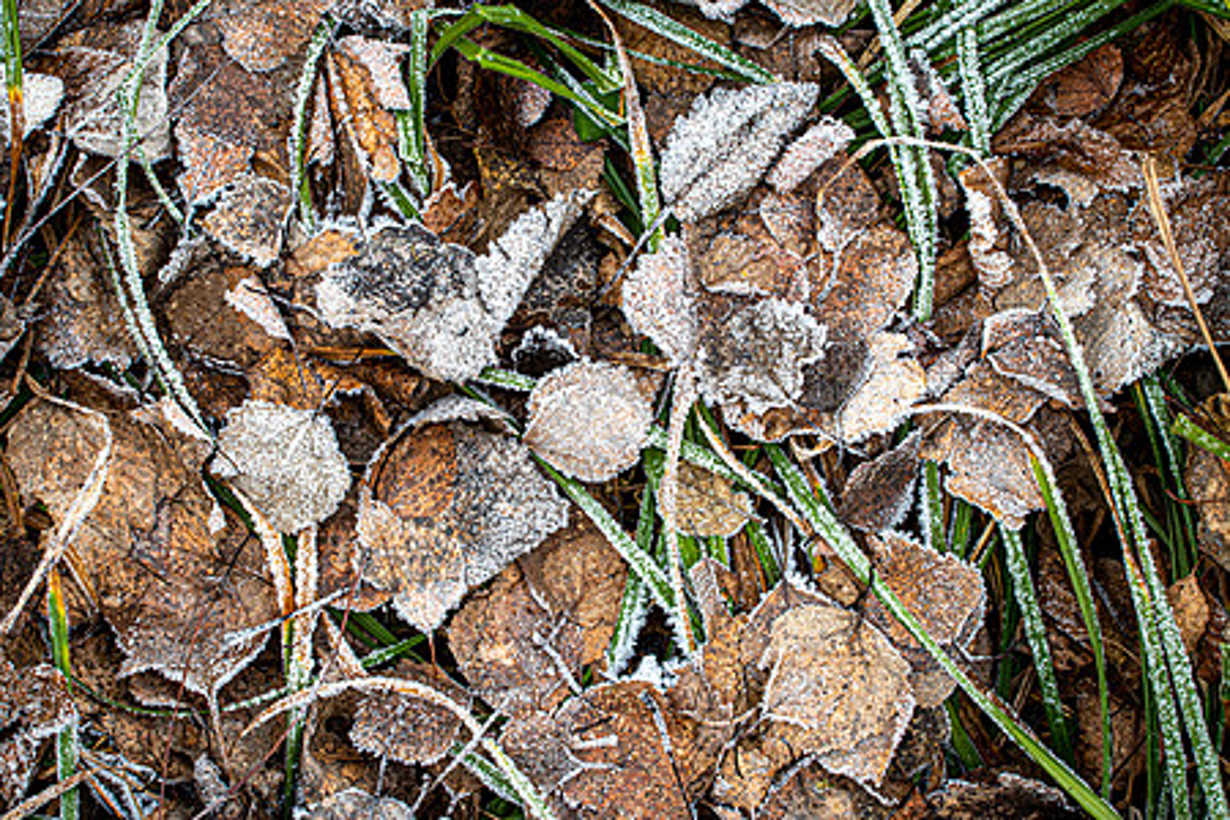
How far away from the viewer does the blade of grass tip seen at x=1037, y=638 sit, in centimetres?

approximately 30 centimetres

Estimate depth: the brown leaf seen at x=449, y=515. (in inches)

approximately 11 inches

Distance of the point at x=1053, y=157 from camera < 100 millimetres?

no

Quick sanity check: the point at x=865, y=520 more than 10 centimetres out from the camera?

yes

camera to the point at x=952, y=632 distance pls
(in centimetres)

approximately 29 centimetres

